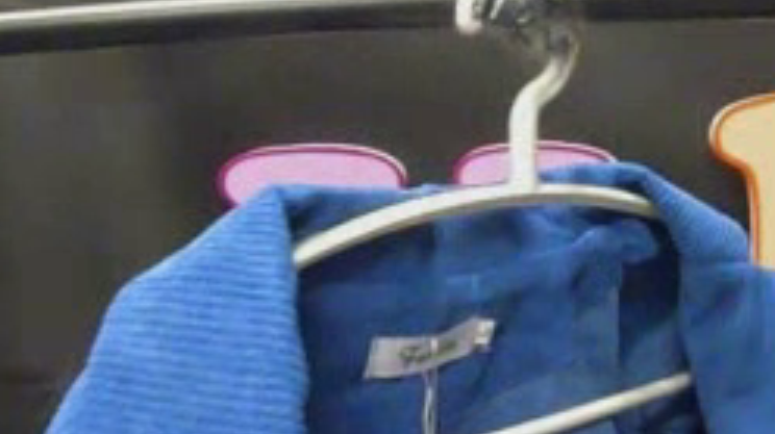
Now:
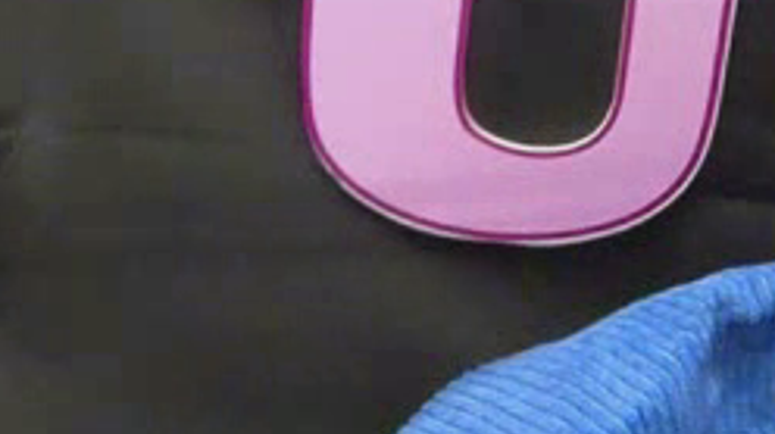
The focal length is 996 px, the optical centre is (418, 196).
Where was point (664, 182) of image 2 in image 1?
hidden
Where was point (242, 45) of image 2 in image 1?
hidden
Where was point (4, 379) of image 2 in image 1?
out of view
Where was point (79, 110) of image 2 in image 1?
hidden
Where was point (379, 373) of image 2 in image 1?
out of view
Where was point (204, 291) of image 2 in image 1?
out of view
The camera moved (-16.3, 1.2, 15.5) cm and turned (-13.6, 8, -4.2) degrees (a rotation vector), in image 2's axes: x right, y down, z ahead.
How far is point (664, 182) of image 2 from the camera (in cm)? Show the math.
In image 1: hidden, so can't triangulate
Depth ≈ 62.6 cm
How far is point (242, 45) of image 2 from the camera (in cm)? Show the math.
In image 1: hidden, so can't triangulate
Depth ≈ 58.8 cm
